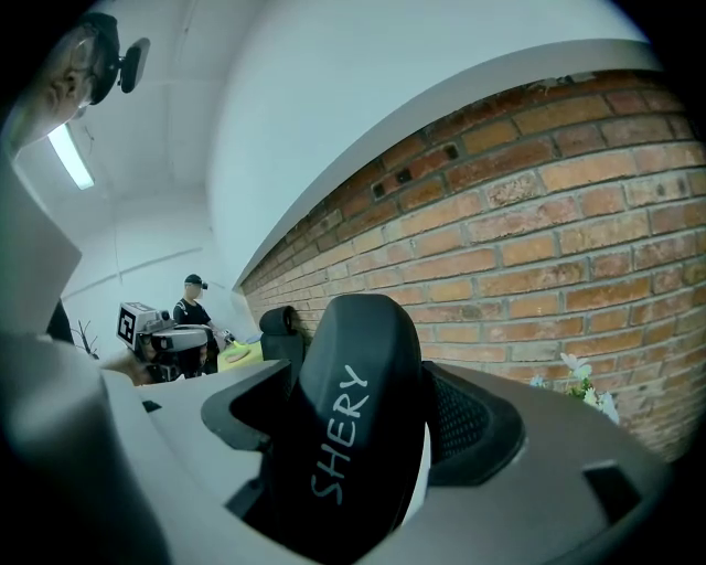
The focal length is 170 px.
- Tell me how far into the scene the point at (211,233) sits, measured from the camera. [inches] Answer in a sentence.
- The camera is 73.3 in from the point at (211,233).
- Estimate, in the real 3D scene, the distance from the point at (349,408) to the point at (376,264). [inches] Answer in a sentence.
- That's roughly 17.1 in.
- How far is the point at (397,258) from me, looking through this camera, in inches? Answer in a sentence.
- The camera is 17.0 in from the point at (397,258).
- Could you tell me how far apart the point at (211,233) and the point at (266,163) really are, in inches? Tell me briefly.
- Around 87.0 in, point to point.
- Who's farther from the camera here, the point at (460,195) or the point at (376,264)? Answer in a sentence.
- That would be the point at (376,264).
